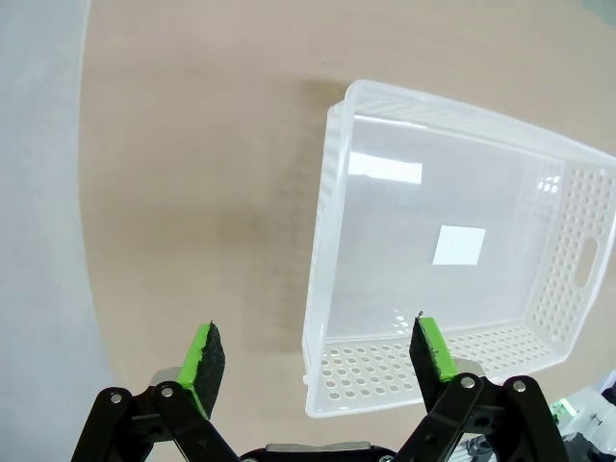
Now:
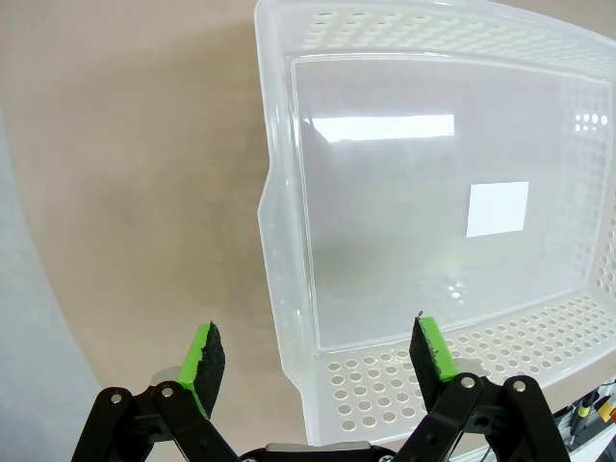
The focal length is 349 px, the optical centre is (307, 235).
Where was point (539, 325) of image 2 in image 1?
[482, 342]
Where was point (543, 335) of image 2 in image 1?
[485, 349]
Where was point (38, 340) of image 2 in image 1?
[56, 302]
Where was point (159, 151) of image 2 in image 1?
[222, 159]
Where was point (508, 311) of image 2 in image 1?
[458, 329]
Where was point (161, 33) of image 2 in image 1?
[244, 67]
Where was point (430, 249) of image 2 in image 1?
[406, 269]
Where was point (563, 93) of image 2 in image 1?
[524, 166]
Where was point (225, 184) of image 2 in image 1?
[268, 195]
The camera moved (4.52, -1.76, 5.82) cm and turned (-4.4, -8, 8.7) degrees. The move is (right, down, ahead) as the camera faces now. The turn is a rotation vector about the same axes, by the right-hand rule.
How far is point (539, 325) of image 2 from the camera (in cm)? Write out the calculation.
Same point in image 1: (482, 342)
Lens distortion: too large to triangulate
Estimated depth: about 22.7 cm
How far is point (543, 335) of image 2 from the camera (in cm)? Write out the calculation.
Same point in image 1: (485, 349)
Lens distortion: too large to triangulate
Estimated depth: about 21.7 cm
